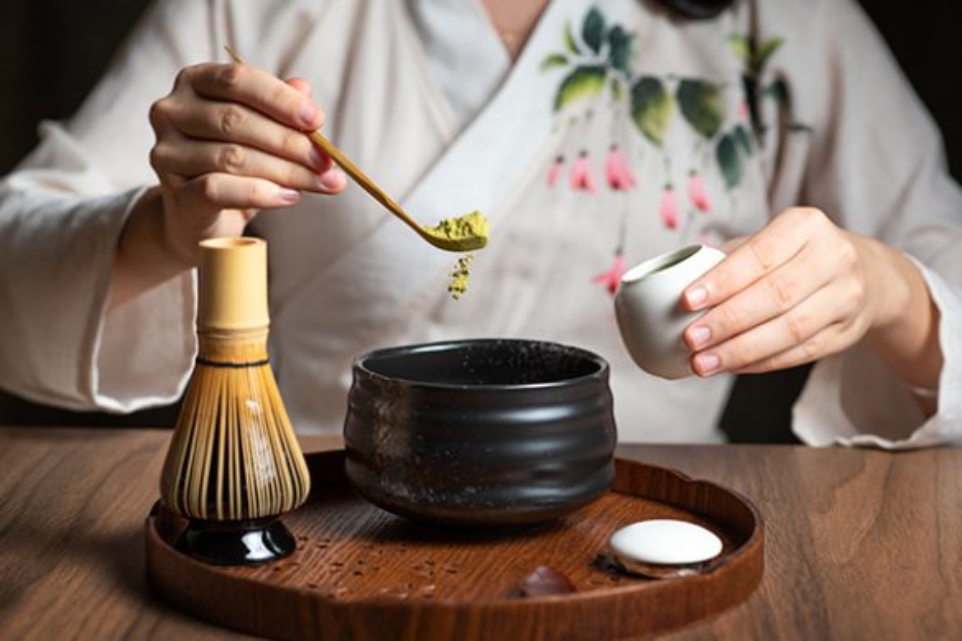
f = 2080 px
Between the white ceramic container and the surface at (x=453, y=163), the one that lies farther from the camera is the surface at (x=453, y=163).
Between the surface at (x=94, y=449) and the bamboo tea scoop, the one that lies farther from the camera is the surface at (x=94, y=449).
Between the black ceramic matcha bowl and the surface at (x=46, y=242), the one that lies farther from the camera is the surface at (x=46, y=242).
Between the bamboo matcha whisk and the surface at (x=402, y=66), the one that lies farther from the camera is the surface at (x=402, y=66).
The distance from the black ceramic matcha bowl at (x=479, y=431) to the bamboo matcha whisk at (x=234, y=419) is 11 centimeters.
The vector from the bamboo tea scoop at (x=441, y=232) to the surface at (x=46, y=242) has a length of 33 centimeters.
The actual distance between the white ceramic container at (x=661, y=309) and the surface at (x=402, y=66) is close to 45 centimeters.
